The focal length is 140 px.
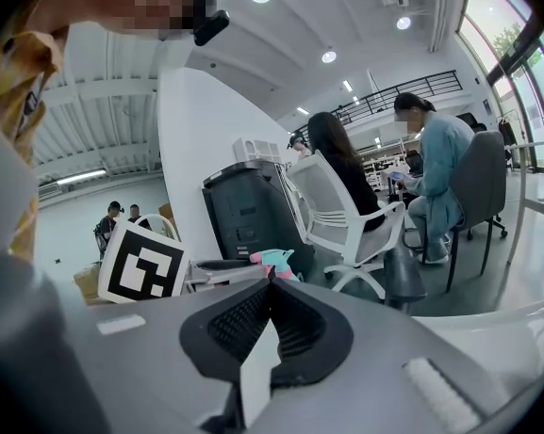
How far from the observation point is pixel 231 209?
967 millimetres

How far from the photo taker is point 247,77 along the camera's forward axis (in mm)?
3926

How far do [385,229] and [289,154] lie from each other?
3.11 m

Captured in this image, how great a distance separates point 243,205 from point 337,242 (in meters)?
0.61

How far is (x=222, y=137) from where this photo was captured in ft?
6.98

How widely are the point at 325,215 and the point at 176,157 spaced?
1130mm

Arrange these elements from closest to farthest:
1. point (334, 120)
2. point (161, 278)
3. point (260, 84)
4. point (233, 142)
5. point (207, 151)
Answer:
point (161, 278)
point (334, 120)
point (207, 151)
point (233, 142)
point (260, 84)

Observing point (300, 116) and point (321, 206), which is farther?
point (300, 116)

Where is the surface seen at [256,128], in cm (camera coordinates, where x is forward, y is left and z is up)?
(268.7, 32.0, 187.2)

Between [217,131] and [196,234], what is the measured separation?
191.1 centimetres

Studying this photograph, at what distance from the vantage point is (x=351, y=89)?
4177 mm

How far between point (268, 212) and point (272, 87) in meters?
6.47

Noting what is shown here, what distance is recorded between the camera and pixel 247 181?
88.7 centimetres

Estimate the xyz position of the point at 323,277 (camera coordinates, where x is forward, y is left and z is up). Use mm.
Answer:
(1047, -406, -478)

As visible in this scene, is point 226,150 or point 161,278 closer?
point 161,278

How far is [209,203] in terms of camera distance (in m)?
1.08

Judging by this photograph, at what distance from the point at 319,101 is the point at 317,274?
7001mm

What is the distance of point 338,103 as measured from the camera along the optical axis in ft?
16.47

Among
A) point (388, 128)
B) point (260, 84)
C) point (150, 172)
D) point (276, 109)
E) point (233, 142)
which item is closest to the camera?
point (233, 142)

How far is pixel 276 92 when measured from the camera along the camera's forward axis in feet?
16.14

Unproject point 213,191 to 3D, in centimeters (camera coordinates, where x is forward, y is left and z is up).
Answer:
(102.4, 44.4, 19.1)

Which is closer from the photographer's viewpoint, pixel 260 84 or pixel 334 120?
pixel 334 120

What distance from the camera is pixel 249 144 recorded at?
2.29 metres
